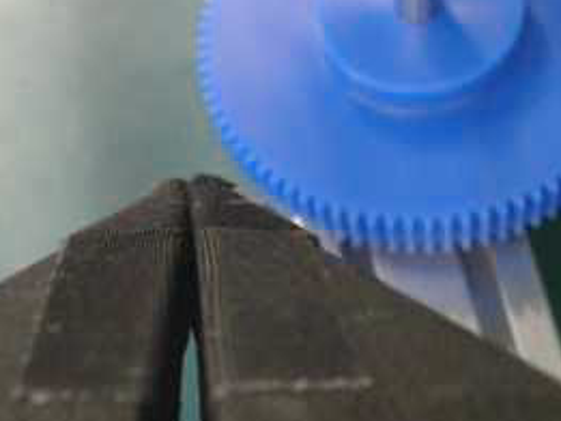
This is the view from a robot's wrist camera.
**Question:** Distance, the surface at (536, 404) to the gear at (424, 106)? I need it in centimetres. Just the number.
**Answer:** 26.9

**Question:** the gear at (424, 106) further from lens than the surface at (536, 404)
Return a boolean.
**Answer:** True

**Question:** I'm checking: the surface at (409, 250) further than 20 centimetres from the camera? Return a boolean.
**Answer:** True

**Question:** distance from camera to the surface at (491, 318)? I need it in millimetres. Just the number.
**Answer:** 376

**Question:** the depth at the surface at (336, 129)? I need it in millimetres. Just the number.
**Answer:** 364

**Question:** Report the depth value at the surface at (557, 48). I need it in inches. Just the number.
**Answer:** 14.4

